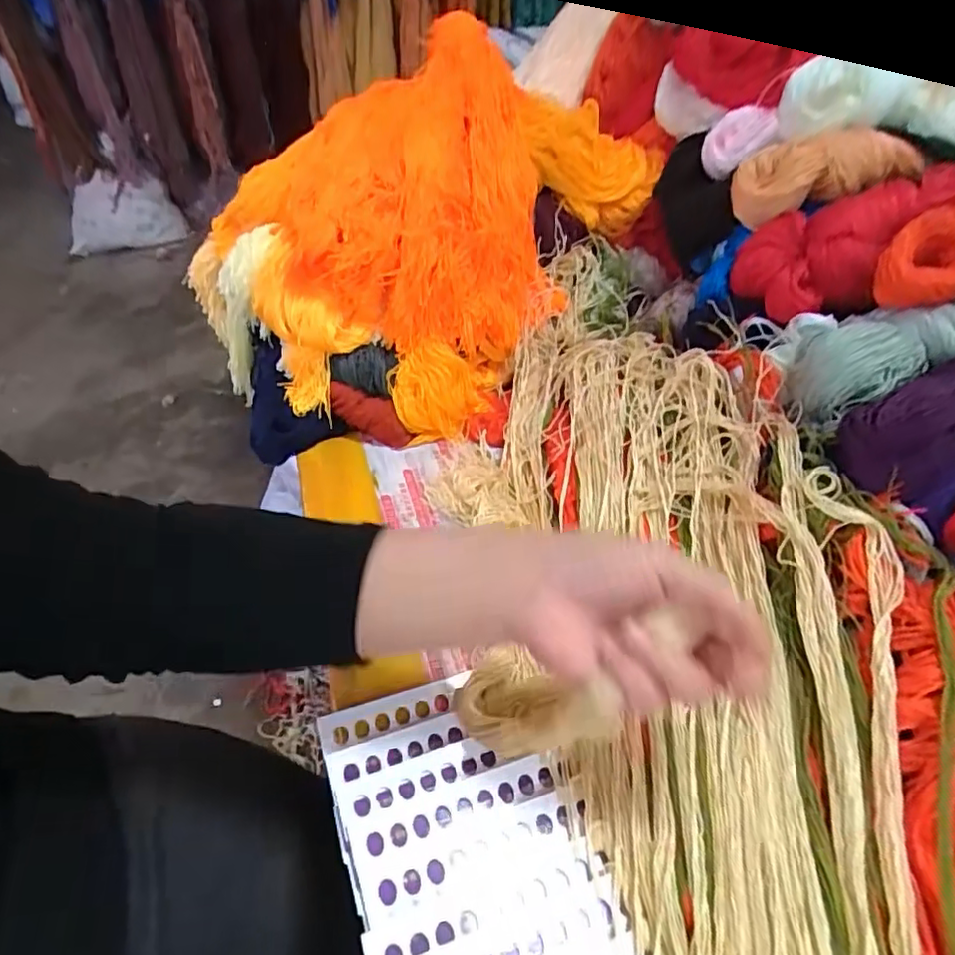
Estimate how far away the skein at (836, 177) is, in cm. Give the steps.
Edges: (732, 208), (918, 149)
Real size ≈ 16.3 cm
Apparent size = √((918 - 732)² + (208 - 149)²) = 195 px
Focal length ≈ 610 px
Distance = focal length · real size / apparent size = 610 · 16.3 / 195 = 51.0 cm
